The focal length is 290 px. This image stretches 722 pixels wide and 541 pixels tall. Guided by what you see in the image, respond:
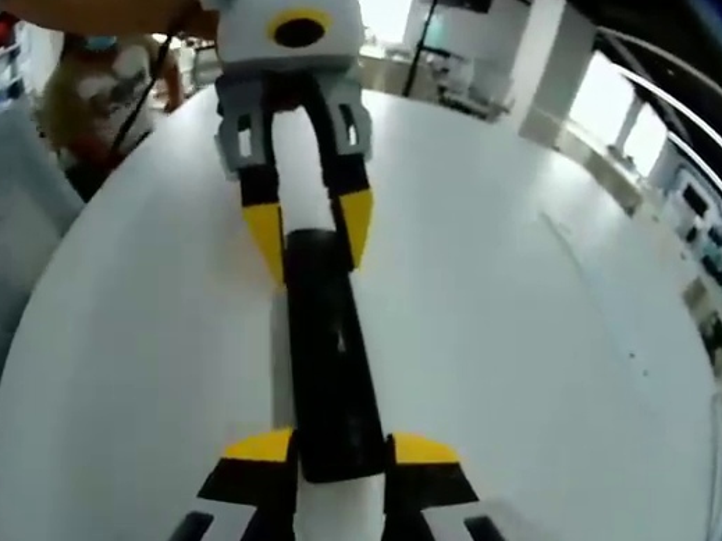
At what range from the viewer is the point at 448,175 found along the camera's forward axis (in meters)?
0.37

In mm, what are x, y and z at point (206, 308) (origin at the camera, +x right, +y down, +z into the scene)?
(-98, 23, 168)

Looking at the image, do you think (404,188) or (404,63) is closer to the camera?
(404,188)

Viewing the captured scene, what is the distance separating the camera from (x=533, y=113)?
8.542ft

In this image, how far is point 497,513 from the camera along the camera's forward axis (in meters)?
0.05

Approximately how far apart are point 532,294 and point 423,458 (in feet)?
0.72

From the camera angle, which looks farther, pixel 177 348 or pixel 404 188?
pixel 404 188

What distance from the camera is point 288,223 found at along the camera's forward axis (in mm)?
236

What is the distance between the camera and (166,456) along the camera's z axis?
0.10 m

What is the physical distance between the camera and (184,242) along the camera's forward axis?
200 millimetres

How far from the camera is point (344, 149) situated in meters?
0.16

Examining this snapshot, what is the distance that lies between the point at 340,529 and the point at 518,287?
238mm

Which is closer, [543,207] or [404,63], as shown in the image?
[543,207]

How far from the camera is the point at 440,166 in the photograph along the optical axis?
38.2 cm

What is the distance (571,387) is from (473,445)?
0.375ft

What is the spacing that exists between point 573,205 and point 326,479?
60.8 cm

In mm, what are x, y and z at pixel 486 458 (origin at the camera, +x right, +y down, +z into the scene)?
(77, 109, 138)

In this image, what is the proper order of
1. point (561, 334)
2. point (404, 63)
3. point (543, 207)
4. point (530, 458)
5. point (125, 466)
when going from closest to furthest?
point (125, 466), point (530, 458), point (561, 334), point (543, 207), point (404, 63)

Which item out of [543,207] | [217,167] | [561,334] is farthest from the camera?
[543,207]

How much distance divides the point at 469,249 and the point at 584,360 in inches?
6.16

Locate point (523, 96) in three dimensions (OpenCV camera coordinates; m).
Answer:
(1.872, -1.994, 2.548)

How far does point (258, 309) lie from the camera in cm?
17.7

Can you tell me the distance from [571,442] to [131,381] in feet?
0.98
